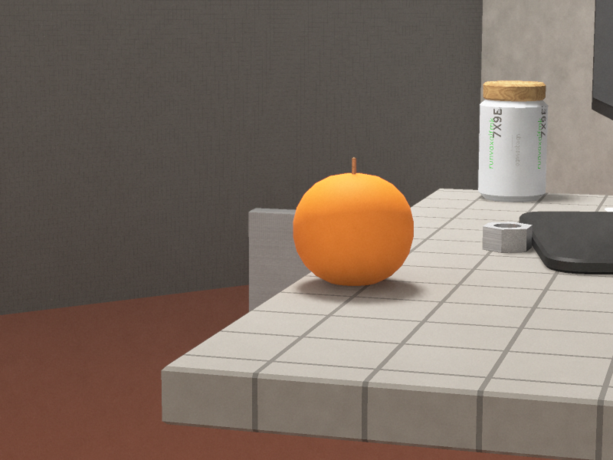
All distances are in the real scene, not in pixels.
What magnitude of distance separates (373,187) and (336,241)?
0.138ft

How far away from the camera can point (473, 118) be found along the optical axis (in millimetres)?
5214

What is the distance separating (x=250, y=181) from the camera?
4.74 m

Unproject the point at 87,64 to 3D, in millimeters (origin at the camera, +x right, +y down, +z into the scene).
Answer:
(-662, -502, 4368)

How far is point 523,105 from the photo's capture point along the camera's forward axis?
4.153 feet

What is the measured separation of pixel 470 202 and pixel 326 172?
3.62 metres

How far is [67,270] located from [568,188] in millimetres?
1700

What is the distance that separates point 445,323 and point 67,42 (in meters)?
3.66

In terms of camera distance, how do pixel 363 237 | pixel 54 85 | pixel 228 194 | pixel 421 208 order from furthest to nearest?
pixel 228 194
pixel 54 85
pixel 421 208
pixel 363 237

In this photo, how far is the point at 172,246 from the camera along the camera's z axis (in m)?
4.61

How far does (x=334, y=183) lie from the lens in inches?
35.06

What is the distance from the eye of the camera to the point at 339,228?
874mm

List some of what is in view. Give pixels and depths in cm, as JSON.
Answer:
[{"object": "jar", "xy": [513, 141], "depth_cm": 126.9}]

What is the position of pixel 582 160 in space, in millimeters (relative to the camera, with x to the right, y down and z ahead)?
(919, -231, 4805)

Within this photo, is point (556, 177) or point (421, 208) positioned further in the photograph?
point (556, 177)

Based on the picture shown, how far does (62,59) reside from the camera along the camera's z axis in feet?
14.18

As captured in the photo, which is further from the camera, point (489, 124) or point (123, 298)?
point (123, 298)

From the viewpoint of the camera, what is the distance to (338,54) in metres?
4.86
